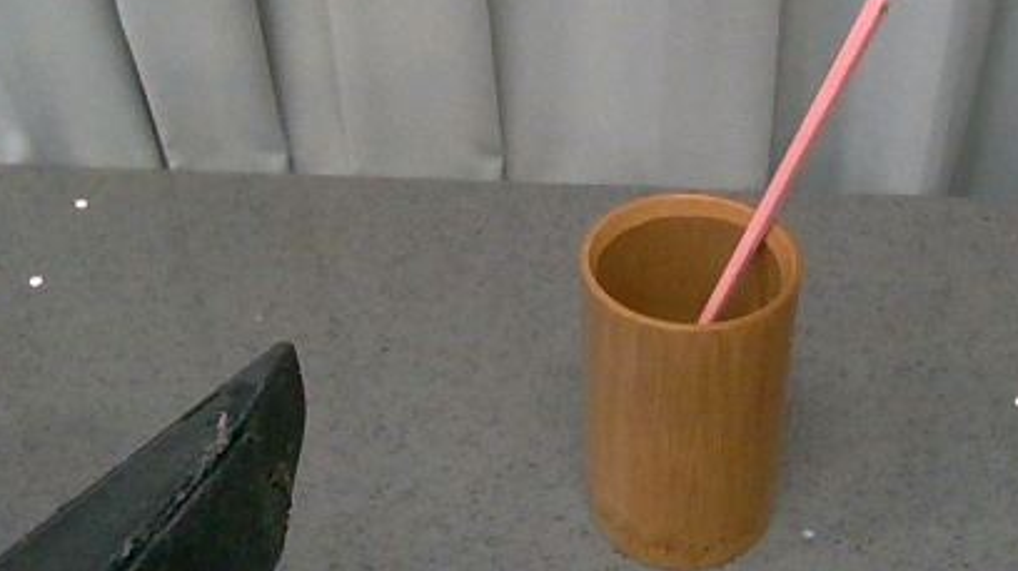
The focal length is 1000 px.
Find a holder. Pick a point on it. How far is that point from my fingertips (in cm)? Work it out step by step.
Where the fingertips would meet: pixel (687, 369), depth ≈ 10.0 cm
Holder: pixel (687, 385), depth ≈ 34.4 cm
Forward = object depth - fingertip depth = 34.4 - 10.0 = 24.4 cm
Right of the fingertips ≈ 1.9 cm
Down from the fingertips ≈ 6.0 cm
Straight-line distance = √(forward² + right² + down²) = √(24.4² + 1.9² + 6.0²) = 25.2 cm
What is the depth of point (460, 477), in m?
0.436
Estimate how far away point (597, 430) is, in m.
0.386
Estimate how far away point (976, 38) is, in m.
0.604
